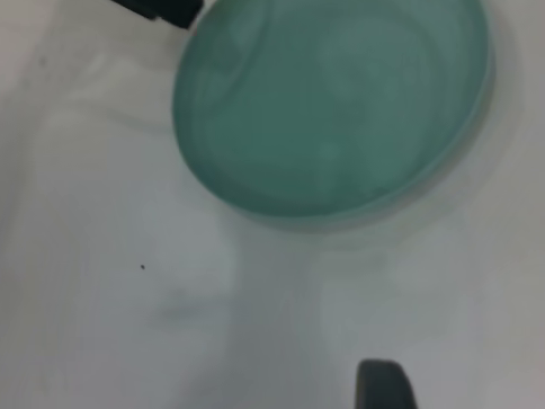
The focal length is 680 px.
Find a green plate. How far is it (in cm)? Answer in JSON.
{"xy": [332, 81], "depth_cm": 42.4}
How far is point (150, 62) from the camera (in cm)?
49.9
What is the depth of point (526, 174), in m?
0.361
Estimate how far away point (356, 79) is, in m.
0.417
